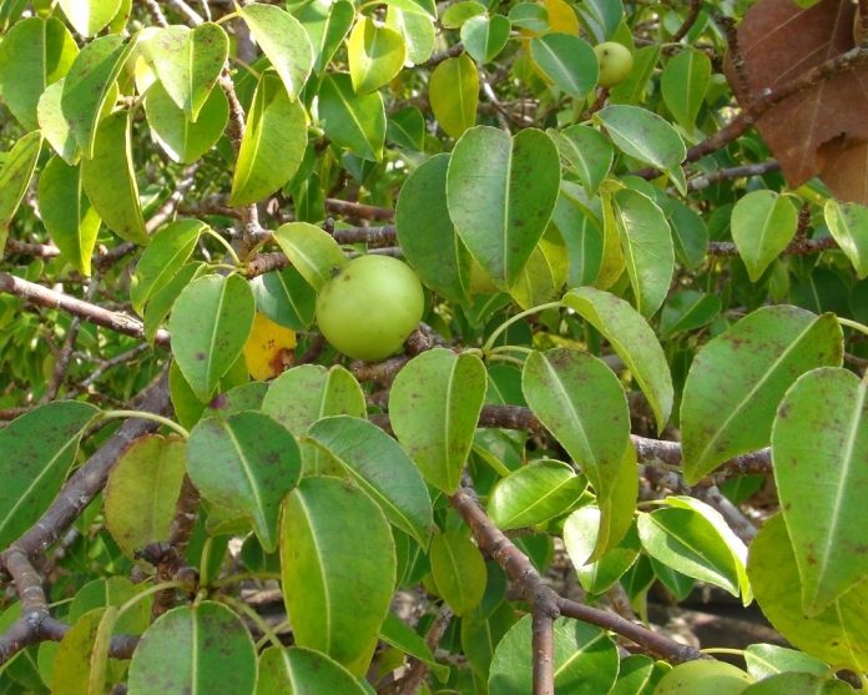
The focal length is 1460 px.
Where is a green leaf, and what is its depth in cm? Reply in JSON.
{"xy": [336, 568], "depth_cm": 37.0}
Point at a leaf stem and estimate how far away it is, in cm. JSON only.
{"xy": [147, 418], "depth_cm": 44.2}
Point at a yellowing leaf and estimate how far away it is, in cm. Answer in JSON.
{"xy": [268, 348], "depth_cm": 58.5}
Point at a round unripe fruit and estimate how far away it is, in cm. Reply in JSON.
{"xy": [371, 307], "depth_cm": 48.6}
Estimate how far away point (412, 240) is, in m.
0.465
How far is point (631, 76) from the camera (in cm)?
75.6
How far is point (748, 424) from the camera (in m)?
0.382
